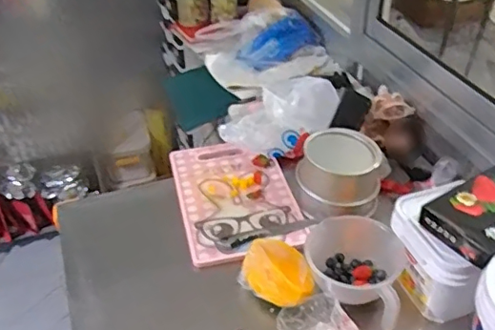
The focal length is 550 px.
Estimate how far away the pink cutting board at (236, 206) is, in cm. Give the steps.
Opposite edges: (186, 239), (304, 212)
Actual span ~ 24.6 cm
Span in pixels = sqrt((304 - 186)**2 + (239 - 212)**2) = 121 px
Depth = focal length * actual span / span in pixels = 550 * 24.6 / 121 = 111.8 cm
